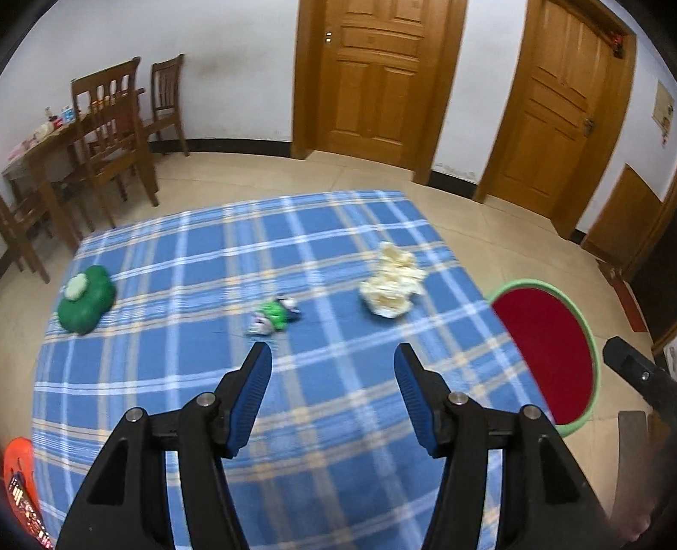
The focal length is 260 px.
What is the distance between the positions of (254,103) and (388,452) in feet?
6.689

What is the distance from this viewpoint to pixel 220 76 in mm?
1377

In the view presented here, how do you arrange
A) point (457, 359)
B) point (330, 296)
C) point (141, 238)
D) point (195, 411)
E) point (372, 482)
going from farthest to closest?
point (141, 238) → point (330, 296) → point (457, 359) → point (372, 482) → point (195, 411)

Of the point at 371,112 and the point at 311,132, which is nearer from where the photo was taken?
the point at 371,112

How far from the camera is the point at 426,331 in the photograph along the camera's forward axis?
0.243m

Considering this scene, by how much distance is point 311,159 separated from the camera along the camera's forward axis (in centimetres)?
180.7

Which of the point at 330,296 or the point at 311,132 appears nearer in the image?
the point at 330,296

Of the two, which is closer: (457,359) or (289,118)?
(457,359)

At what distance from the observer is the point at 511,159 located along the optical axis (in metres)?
1.523

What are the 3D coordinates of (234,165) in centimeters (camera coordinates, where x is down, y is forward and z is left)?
(-79.6, 168.9, 74.7)

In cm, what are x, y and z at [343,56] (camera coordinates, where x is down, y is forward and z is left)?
(-149.7, 134.2, -3.9)

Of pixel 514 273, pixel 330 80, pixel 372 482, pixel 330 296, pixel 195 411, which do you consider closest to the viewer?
pixel 195 411

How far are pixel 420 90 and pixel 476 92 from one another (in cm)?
40.1

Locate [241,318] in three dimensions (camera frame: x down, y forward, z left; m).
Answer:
(0.041, 0.235, 0.091)

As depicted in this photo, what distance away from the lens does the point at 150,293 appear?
240 mm

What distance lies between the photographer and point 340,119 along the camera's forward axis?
1.707 m

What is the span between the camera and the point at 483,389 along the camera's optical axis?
0.201 metres

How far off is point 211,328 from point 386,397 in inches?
6.61

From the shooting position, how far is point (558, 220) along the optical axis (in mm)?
1622

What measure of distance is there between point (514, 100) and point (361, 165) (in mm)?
1204

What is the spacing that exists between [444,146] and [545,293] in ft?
4.811

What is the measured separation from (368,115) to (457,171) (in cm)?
74.4

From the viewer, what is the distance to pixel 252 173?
1.611m
